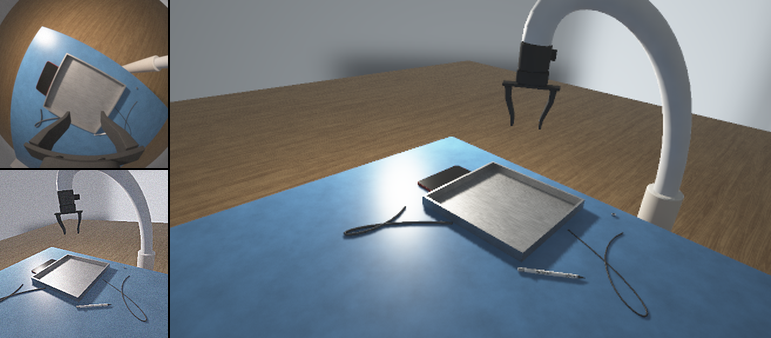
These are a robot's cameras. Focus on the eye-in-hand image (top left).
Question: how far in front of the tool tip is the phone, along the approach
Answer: 20.2 centimeters

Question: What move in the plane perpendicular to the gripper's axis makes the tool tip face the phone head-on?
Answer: left 19.2 centimeters and up 6.4 centimeters

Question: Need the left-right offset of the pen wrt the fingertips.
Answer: right 6.1 centimeters

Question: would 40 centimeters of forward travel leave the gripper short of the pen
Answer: no

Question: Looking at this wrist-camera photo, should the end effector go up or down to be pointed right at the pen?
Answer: down

